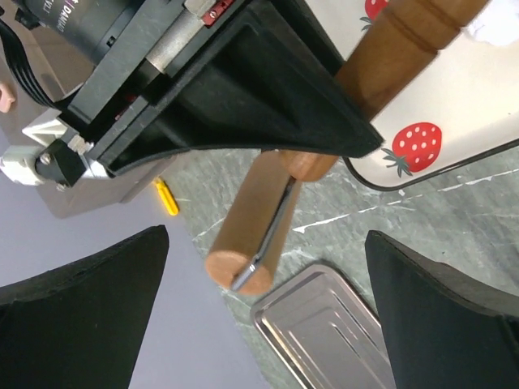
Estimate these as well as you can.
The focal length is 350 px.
Does the tray at (317, 324) lie within 30 cm of the gripper's fingertips in a direct line? Reply YES or NO.
NO
Considering only the vertical axis of the image, is the wooden roller at (415, 27) down or up from the tray at (317, 324)?
up
Measured from the camera, is the wooden roller at (415, 27) farther or closer than the tray at (317, 324)?
closer
In image coordinates, is the end effector's position left of the wooden roller at (415, 27)? Reply YES or NO.
YES
